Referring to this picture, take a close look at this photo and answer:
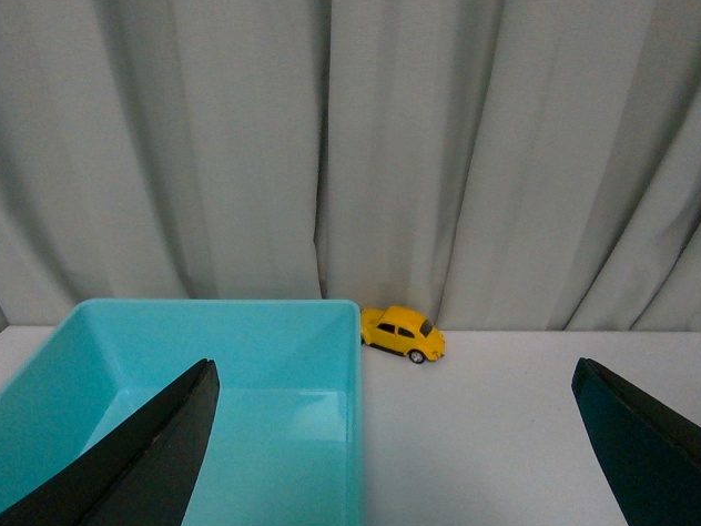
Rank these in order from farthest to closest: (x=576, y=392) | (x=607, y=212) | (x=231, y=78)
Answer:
(x=607, y=212) → (x=231, y=78) → (x=576, y=392)

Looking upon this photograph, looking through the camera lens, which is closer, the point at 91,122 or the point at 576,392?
the point at 576,392

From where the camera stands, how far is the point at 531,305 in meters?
0.496

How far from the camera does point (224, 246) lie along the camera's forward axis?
0.440 meters

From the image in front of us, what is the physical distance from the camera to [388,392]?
1.435 feet

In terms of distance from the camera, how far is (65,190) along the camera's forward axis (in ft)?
1.369

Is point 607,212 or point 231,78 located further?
point 607,212

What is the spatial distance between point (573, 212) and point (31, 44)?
1.601 ft

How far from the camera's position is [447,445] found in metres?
0.385

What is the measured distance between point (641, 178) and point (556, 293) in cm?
14.1

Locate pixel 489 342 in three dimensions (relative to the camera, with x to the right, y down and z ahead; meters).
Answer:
(0.158, 0.090, 0.502)

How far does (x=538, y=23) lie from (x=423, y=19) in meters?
0.089

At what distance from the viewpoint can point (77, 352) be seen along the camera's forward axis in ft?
1.209

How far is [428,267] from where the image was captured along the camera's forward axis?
46.2cm

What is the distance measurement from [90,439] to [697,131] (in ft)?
1.916

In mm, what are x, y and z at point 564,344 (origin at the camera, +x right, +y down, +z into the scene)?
(243, 93, 501)

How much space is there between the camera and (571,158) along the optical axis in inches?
15.53

